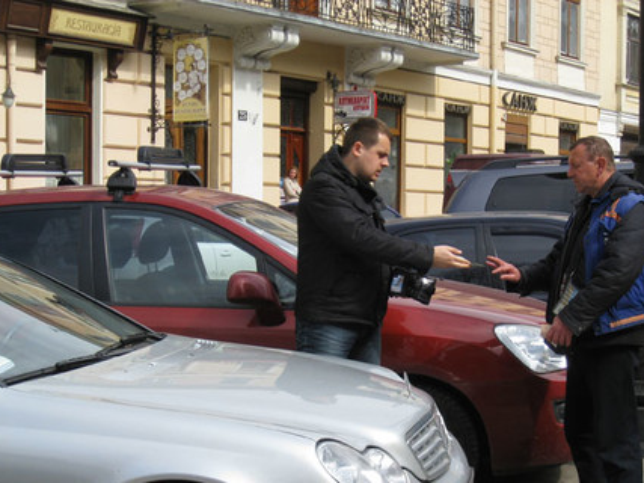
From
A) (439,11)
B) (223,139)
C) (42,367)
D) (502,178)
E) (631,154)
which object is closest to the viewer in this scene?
(42,367)

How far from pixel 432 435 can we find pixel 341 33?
1529 cm

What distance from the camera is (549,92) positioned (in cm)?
2494

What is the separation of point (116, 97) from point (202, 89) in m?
1.29

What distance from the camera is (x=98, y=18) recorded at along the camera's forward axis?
1522 cm

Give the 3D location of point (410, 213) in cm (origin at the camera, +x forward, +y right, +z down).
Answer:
(2114, 180, -56)

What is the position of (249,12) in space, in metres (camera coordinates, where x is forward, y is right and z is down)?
(16.42, -1.13, -3.57)

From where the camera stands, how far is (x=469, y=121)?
22966mm

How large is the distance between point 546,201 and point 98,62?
8.79 meters

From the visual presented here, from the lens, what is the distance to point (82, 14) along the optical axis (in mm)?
15038

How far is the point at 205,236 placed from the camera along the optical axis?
5.22m

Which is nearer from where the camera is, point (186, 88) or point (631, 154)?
point (631, 154)

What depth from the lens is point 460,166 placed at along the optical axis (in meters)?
12.9

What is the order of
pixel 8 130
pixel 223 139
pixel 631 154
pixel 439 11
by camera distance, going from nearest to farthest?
pixel 631 154, pixel 8 130, pixel 223 139, pixel 439 11

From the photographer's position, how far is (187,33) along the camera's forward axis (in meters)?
16.1

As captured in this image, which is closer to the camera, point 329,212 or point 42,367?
point 42,367

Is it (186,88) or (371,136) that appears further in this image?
(186,88)

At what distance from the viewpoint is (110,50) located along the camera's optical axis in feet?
51.4

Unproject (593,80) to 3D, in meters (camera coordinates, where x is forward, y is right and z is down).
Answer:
(26.59, 6.94, -4.11)

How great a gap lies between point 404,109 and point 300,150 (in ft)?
9.13

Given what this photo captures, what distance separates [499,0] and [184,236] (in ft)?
62.5

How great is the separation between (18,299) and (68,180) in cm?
272

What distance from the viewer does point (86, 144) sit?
15713 millimetres
